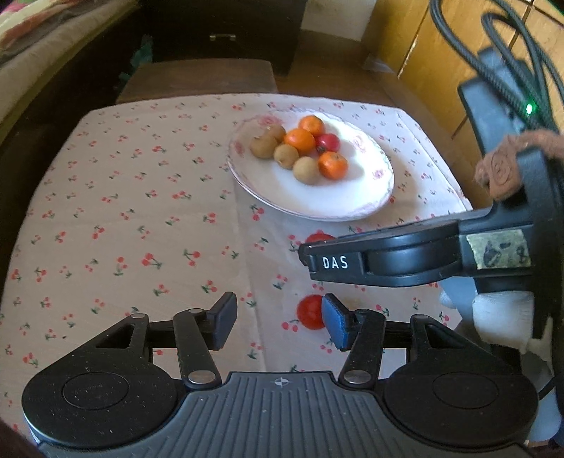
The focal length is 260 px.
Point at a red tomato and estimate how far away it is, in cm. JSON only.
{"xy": [308, 312], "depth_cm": 19.5}
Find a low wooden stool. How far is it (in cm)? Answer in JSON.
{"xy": [192, 76], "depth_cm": 38.9}
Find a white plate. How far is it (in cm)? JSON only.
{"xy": [353, 197], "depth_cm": 27.7}
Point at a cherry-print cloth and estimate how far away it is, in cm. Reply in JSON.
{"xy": [140, 218], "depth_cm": 23.0}
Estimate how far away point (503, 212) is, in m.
0.066
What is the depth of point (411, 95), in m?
0.863
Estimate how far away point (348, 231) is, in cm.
26.1
